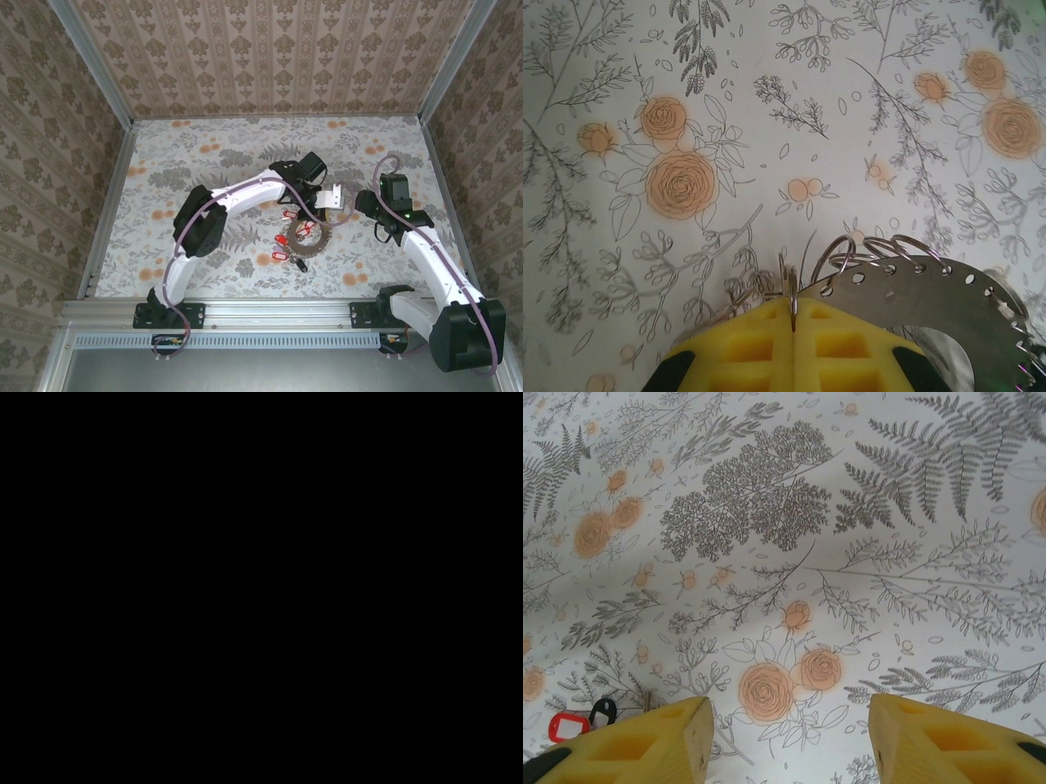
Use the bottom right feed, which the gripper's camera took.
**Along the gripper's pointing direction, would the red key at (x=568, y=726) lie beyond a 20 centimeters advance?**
no

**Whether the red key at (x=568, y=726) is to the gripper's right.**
no

